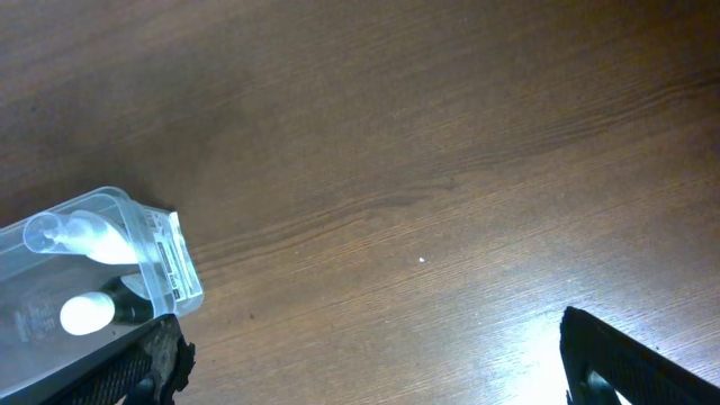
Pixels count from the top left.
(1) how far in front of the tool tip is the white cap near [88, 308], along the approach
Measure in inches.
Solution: 5.9
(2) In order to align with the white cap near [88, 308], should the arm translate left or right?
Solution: left
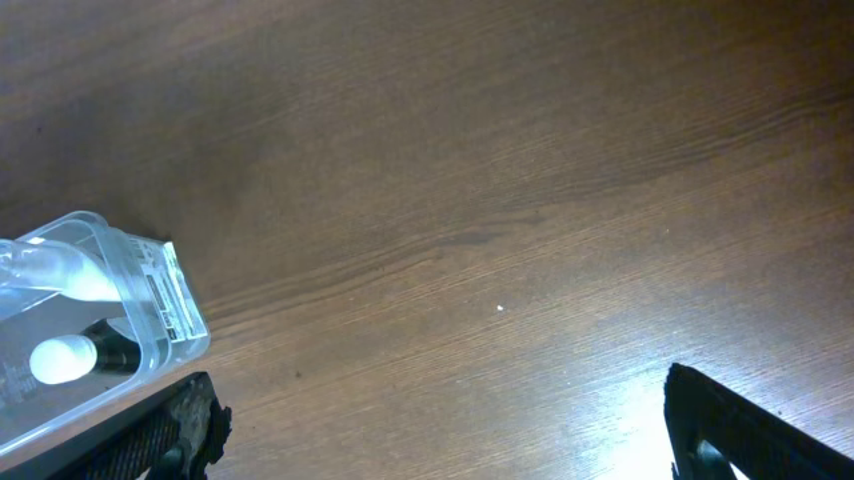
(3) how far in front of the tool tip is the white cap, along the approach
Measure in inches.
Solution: 5.9
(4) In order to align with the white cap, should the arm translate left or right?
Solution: left
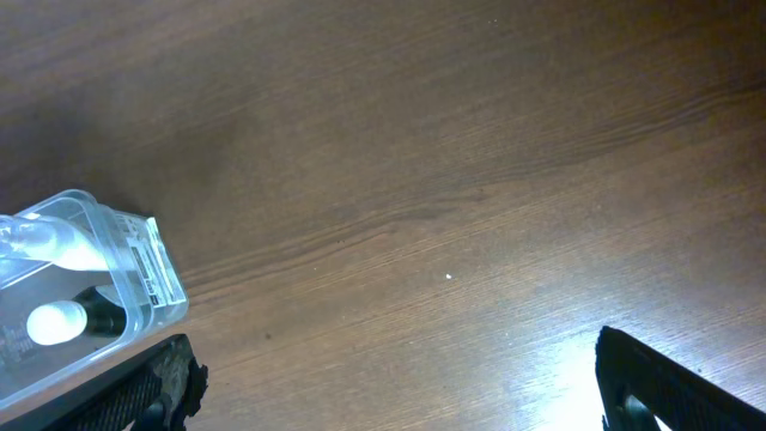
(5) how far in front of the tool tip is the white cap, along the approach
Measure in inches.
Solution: 5.9
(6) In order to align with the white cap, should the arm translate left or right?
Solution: left
